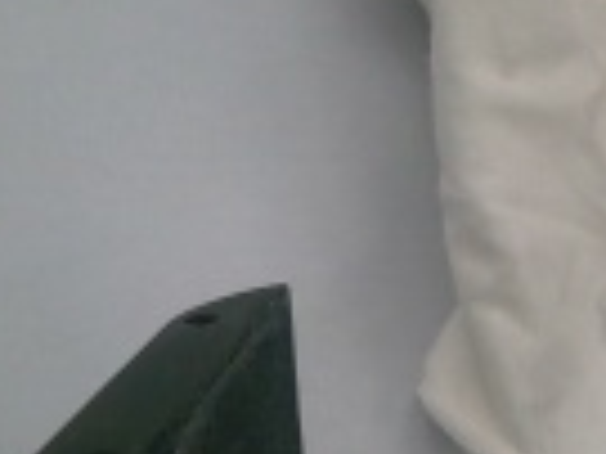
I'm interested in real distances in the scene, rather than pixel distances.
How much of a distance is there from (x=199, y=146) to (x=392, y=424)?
0.204 ft

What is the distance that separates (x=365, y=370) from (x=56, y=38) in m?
0.08

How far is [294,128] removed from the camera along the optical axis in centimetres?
19.5

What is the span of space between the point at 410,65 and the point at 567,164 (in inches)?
2.04

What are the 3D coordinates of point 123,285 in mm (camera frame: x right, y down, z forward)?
(-28, 10, 169)

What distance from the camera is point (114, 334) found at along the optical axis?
164 millimetres

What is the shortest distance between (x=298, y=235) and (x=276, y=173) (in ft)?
0.04

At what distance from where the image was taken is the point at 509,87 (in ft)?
0.55

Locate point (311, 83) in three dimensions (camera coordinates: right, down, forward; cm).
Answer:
(0.3, -2.8, 20.2)

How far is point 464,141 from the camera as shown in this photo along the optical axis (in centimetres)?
16.4

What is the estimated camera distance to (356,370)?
170 millimetres

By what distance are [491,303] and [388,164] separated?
0.05m

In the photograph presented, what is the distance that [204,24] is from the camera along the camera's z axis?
203 mm

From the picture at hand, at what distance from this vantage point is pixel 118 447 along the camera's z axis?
0.07m

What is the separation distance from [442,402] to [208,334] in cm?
8.0

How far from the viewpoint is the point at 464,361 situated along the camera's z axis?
0.528ft

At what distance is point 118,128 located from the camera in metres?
0.19

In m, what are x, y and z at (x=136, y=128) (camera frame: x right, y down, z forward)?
(-0.028, -0.017, 0.187)
